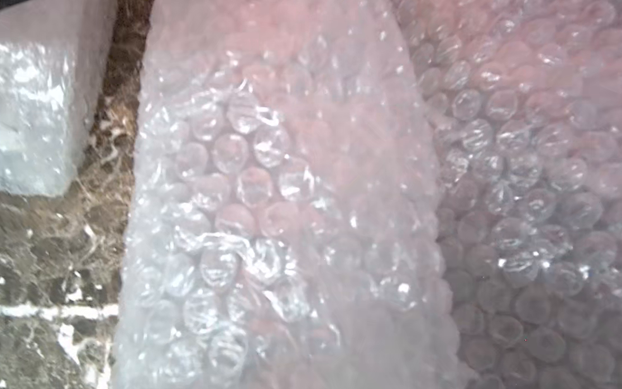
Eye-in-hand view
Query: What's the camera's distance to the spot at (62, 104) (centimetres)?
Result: Around 16.0cm.
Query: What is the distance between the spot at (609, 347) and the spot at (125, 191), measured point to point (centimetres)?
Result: Around 19.7cm.
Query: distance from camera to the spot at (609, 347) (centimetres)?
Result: Around 11.8cm.
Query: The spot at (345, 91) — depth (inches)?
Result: Around 4.6in.
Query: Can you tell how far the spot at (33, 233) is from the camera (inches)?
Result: Around 7.5in.
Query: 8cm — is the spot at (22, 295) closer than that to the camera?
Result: No.
